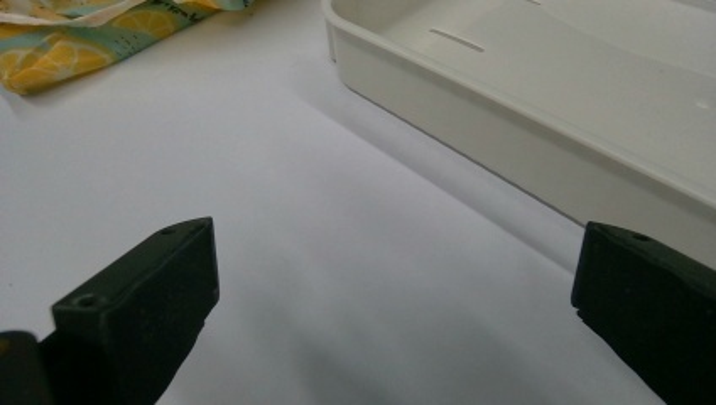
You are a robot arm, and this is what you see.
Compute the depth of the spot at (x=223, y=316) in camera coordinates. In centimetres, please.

I'd say 12.4 centimetres.

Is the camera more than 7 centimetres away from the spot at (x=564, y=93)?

Yes

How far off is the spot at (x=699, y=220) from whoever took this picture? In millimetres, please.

Roughly 103 millimetres.

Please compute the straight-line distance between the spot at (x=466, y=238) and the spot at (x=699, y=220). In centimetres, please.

About 6.6 centimetres.

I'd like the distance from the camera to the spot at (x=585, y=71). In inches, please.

Roughly 7.3 inches.

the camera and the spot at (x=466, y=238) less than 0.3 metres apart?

Yes

